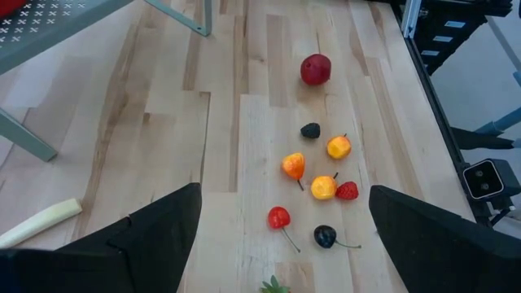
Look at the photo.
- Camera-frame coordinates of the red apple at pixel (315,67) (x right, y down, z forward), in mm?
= [78, -120, 390]
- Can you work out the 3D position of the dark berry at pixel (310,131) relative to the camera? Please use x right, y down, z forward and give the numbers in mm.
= [66, -24, 362]
